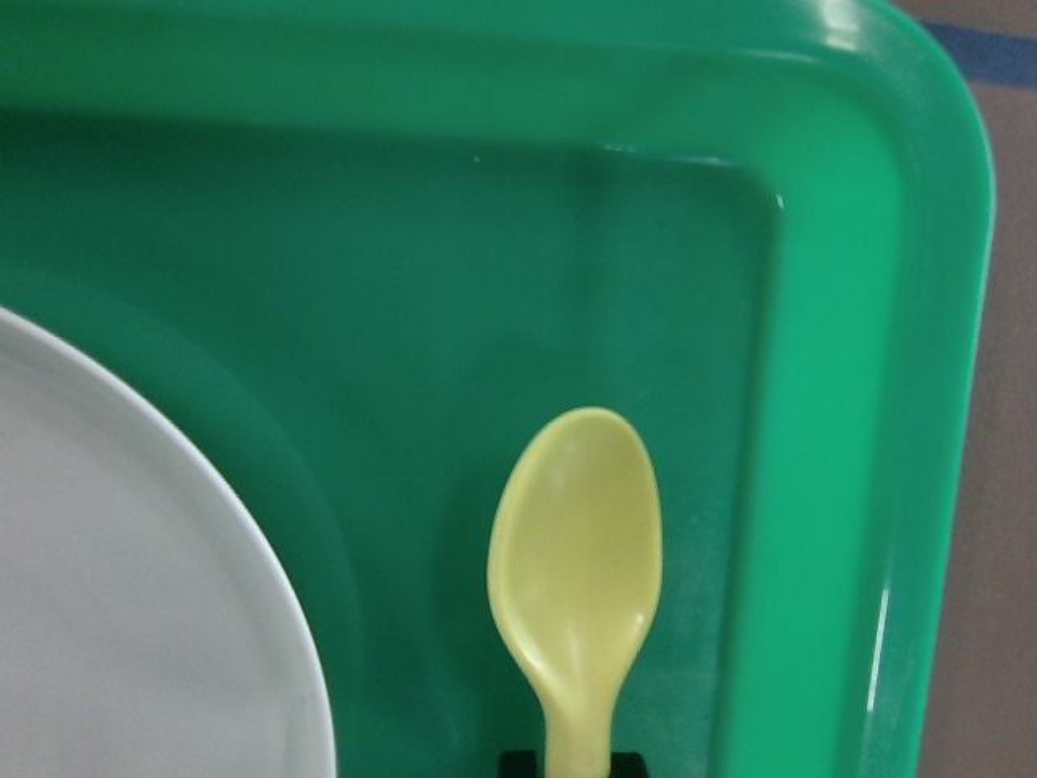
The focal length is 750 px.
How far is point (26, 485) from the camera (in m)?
0.138
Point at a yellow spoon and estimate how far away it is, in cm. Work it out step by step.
Pixel: (574, 571)
Edge pixels: (490, 593), (658, 593)
Size in pixels = 658 - 490 = 168 px
Physical size ≈ 3.3 cm
Depth = focal length × physical size / size in pixels = 750 × 3.3 / 168 = 14.7 cm
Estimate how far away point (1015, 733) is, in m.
0.177
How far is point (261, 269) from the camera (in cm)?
14.5
